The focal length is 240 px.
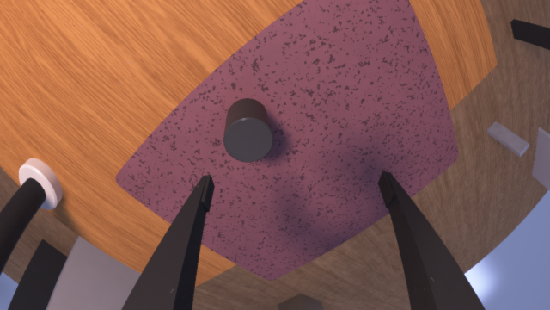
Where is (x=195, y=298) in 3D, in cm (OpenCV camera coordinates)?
(-70.5, 126.9, 179.5)

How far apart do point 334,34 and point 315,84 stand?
0.194 ft

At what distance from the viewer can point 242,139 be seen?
0.694ft

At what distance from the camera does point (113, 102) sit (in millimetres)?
231

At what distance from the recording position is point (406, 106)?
28.0 centimetres

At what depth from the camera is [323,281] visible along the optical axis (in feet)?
6.08

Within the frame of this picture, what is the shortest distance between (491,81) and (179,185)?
1.78 meters

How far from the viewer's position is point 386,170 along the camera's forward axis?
12.99 inches

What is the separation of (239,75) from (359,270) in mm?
2108

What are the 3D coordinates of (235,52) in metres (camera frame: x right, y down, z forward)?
(-0.039, -0.102, 0.225)

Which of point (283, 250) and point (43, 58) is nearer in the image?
point (43, 58)

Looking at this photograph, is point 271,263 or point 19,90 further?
point 271,263

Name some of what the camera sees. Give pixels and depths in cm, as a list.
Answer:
- cylinder (247,131): 20.8 cm

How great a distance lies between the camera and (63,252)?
136.8 cm

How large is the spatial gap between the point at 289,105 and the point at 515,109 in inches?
84.29

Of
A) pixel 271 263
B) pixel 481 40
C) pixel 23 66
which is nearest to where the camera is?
pixel 23 66

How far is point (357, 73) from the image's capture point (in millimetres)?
251

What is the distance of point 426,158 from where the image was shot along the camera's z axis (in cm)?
33.1
